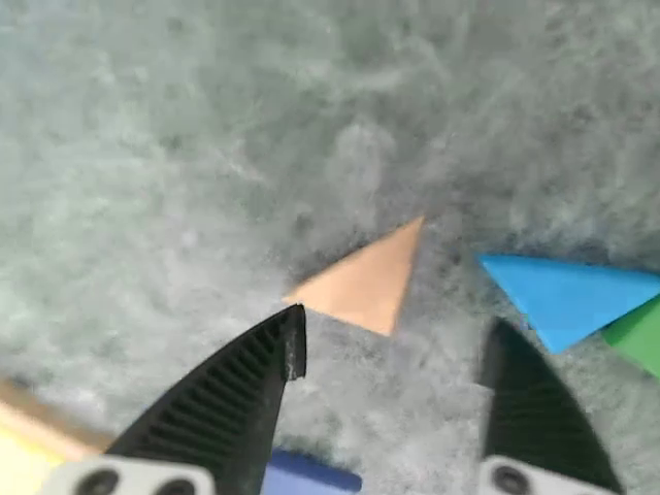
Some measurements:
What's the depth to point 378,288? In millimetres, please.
135
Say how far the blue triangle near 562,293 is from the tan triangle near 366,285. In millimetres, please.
51
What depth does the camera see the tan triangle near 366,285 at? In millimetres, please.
135
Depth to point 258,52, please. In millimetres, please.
120
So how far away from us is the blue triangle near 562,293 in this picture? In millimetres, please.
122
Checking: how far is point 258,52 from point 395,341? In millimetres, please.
91
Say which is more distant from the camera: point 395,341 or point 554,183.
point 395,341
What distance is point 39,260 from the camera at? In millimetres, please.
154
